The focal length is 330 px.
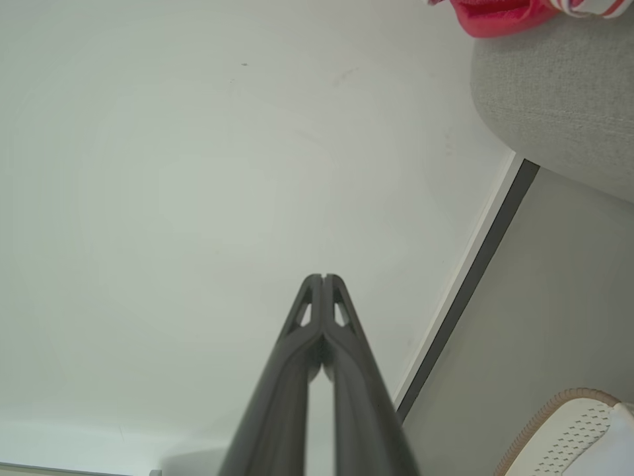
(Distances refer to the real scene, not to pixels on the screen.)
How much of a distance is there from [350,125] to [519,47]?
14.12 inches

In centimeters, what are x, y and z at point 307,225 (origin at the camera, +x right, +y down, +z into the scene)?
(-2.1, -2.5, 68.0)

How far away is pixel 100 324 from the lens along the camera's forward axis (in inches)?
29.74

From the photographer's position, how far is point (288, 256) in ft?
2.323

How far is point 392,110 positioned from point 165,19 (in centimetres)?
38.9

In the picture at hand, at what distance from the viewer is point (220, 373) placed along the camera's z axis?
0.849m

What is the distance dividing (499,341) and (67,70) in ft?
3.093

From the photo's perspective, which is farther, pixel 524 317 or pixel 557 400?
pixel 524 317

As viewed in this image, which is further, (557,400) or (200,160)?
(200,160)

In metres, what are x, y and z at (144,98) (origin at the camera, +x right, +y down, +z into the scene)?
(-0.289, -0.234, 0.565)

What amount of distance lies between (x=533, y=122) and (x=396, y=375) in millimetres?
789

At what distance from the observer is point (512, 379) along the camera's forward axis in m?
0.612

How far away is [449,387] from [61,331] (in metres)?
0.963

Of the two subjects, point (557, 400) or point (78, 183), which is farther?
point (78, 183)

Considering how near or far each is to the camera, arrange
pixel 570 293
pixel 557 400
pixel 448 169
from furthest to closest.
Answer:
1. pixel 448 169
2. pixel 570 293
3. pixel 557 400

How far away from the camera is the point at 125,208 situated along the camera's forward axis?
64.3 centimetres

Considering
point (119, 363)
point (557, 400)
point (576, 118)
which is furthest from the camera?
point (119, 363)

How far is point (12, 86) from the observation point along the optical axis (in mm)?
540

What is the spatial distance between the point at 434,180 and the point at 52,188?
2.390ft

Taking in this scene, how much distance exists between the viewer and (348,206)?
0.667m

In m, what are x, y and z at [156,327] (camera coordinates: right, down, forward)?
(-0.388, 0.215, 0.772)

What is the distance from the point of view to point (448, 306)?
0.777 metres

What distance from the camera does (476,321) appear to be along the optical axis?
750 mm
